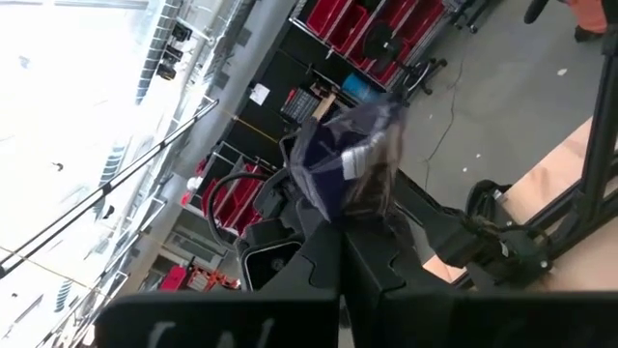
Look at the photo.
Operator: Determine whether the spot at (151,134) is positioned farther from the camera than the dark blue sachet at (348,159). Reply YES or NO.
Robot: YES
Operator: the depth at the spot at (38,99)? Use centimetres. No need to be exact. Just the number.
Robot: 287
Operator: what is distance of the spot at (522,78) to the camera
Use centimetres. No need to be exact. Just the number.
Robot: 219
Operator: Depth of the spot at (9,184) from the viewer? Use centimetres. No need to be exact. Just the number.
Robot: 295
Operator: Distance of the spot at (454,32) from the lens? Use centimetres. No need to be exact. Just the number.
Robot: 380
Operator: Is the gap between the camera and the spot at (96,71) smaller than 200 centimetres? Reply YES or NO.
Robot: NO
